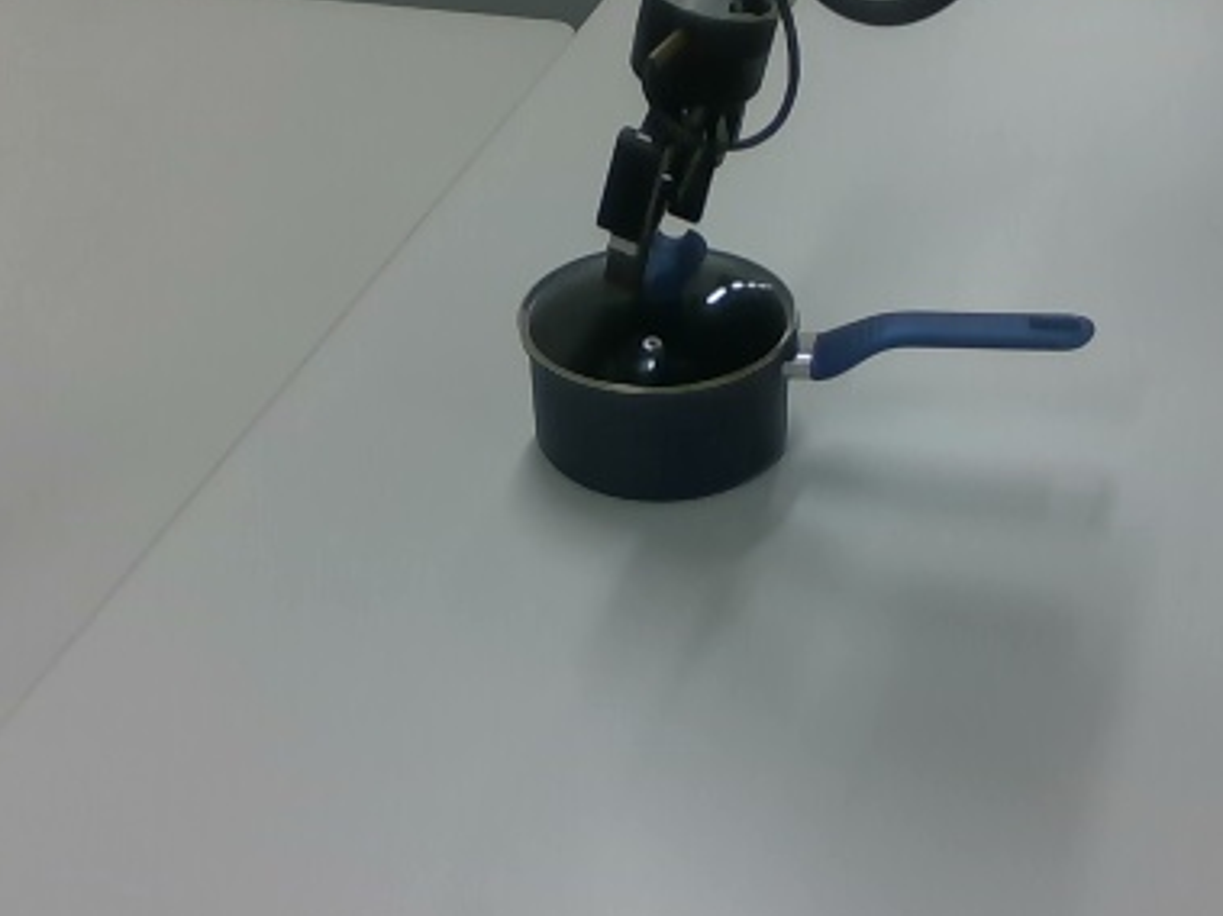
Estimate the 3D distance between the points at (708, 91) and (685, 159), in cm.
4.6
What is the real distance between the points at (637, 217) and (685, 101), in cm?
6.7
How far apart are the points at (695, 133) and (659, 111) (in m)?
0.030
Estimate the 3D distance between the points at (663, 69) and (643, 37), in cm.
2.1
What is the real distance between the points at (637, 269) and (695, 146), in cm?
7.6
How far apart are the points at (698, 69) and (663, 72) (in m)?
0.020
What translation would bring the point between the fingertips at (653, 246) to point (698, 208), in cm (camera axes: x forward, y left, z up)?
2.3, -2.8, 2.6
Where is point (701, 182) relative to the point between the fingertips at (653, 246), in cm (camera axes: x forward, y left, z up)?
1.3, -3.0, 4.0
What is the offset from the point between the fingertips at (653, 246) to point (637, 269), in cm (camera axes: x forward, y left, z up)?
-4.8, 1.2, -1.8
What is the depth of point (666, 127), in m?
1.067
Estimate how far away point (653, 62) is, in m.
1.052
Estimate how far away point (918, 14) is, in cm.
90.7
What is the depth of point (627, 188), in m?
1.057
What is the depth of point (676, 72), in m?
1.046
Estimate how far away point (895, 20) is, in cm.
91.7
